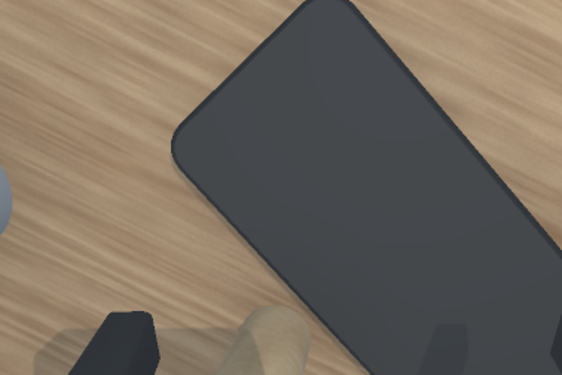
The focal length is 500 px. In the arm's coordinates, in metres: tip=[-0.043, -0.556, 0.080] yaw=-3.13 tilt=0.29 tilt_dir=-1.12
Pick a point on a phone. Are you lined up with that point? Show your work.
Phone: pixel (388, 228)
Going straight down, the gripper lands at: (363, 253)
Gap right in the image ≈ 0.007 m
Gap up in the image ≈ 0.008 m
Image right, in the arm's axes = (cos(yaw), sin(yaw)) = (cos(-3.13), sin(-3.13)) = (-1.000, -0.012)
Image up, in the arm's axes = (-sin(yaw), cos(yaw)) = (0.012, -1.000)
Move = gap right · image right + gap up · image up = 0.007 · (-1.000, -0.012) + 0.008 · (0.012, -1.000) = (-0.007, -0.008) m
Goal = tip + move = (-0.043, -0.556) + (-0.007, -0.008) = (-0.050, -0.564) m
Distance to move = √((-0.007)² + (-0.008)²) = 0.011 m
Lined up (within 0.02 m)? 0.011 < 0.02, so yes
